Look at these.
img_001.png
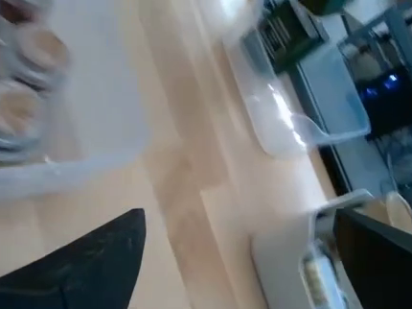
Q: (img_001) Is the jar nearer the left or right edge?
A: left
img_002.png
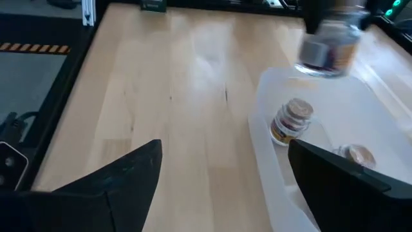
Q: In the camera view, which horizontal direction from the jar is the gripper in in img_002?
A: left
